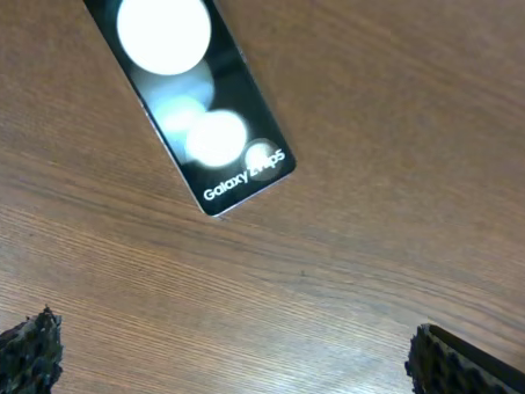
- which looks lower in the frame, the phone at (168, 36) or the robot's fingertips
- The robot's fingertips are lower in the frame.
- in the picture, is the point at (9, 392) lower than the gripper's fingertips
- Yes.
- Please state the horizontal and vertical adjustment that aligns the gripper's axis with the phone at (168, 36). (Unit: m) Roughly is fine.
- You'd move 0.05 meters to the left and 0.07 meters up.
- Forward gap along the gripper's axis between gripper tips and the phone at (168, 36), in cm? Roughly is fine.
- 19 centimeters more.
